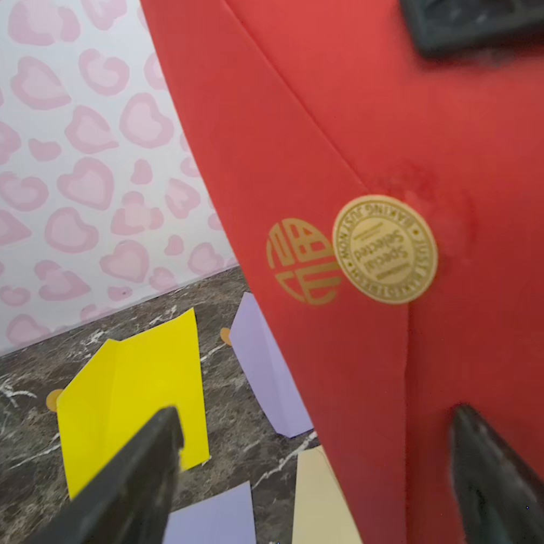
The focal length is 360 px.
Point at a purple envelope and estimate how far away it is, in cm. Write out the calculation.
Location: (256, 349)
Opposite edges: (237, 309), (296, 435)
Size in pixels = √((296 - 237)² + (435 - 309)²) = 139 px
Real size ≈ 16.5 cm
Depth = focal length × real size / size in pixels = 360 × 16.5 / 139 = 42.7 cm
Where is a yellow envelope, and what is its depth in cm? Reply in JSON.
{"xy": [141, 374], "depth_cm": 45.4}
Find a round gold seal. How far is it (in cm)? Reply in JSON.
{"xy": [375, 214], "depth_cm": 8.1}
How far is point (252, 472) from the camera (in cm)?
33.7
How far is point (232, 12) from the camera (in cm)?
9.7
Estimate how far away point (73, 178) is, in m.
0.51
